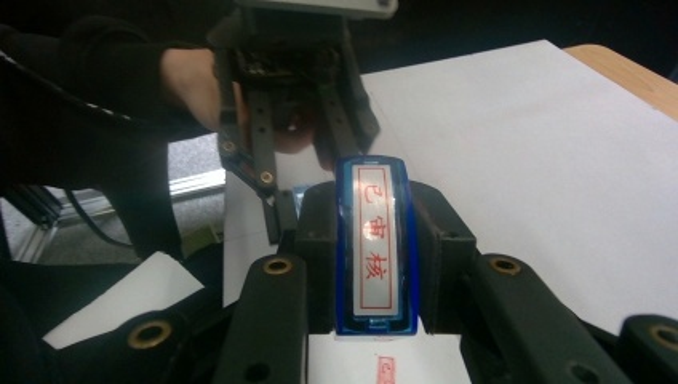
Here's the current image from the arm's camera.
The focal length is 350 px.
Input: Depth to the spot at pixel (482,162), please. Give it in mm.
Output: It's roughly 363 mm from the lens.
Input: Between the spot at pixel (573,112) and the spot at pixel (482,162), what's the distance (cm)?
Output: Around 14.7 cm.
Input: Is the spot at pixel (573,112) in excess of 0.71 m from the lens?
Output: no
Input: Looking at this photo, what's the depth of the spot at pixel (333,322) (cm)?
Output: Looks like 8.1 cm.
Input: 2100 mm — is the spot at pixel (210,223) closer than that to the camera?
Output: yes
